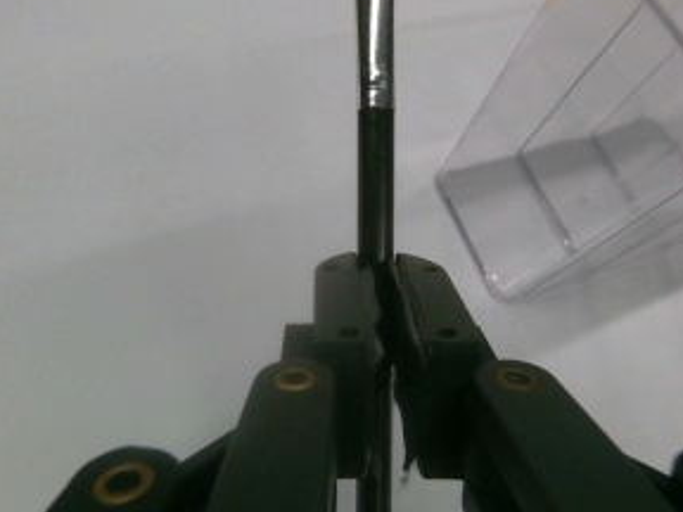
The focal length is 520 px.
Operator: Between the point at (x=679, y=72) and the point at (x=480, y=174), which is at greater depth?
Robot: the point at (x=480, y=174)
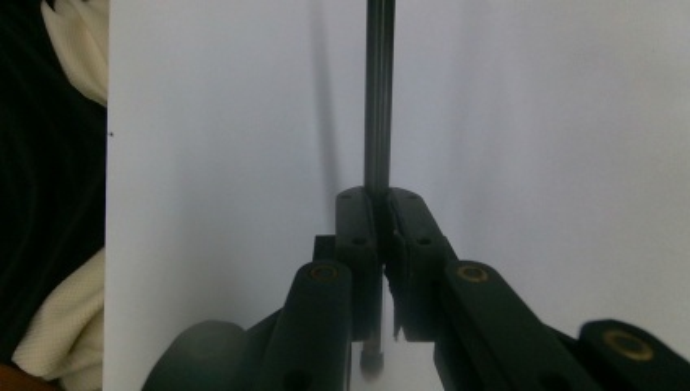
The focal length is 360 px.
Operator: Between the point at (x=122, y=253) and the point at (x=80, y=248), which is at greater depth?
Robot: the point at (x=80, y=248)
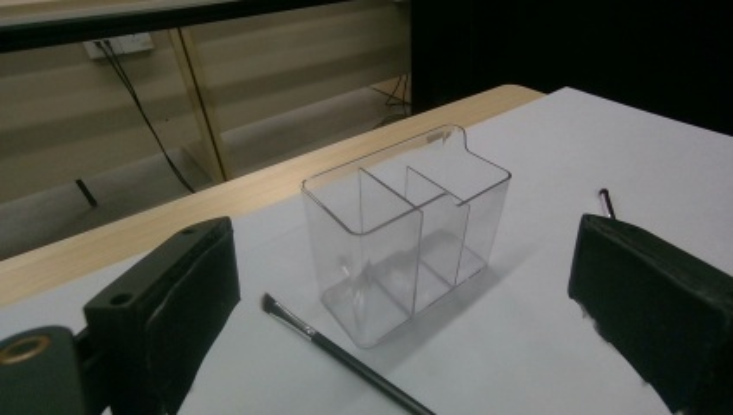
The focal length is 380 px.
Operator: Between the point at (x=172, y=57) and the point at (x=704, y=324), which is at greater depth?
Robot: the point at (x=172, y=57)
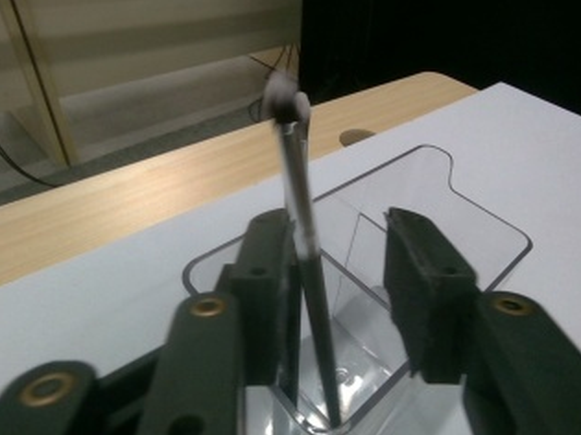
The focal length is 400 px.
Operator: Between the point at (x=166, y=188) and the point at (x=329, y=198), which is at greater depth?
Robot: the point at (x=166, y=188)
